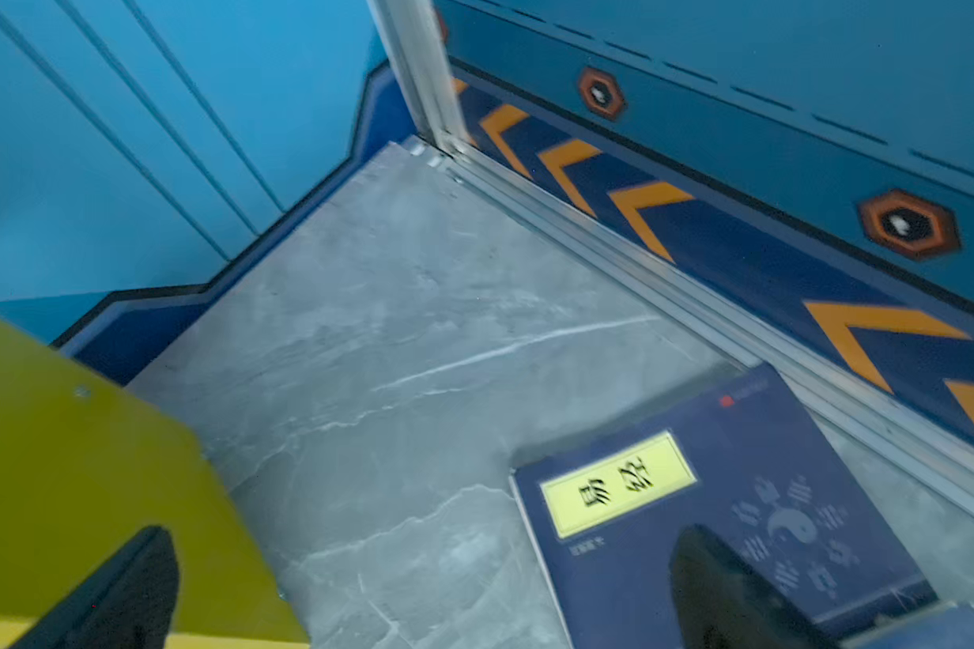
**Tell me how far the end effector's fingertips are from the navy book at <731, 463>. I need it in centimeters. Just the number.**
30.7

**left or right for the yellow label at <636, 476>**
right

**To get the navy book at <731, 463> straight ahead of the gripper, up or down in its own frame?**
down

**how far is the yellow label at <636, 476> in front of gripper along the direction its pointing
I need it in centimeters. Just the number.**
17.8

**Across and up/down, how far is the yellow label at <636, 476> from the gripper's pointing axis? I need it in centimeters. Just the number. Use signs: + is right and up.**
14.0, -18.5

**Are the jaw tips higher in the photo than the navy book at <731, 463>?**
no

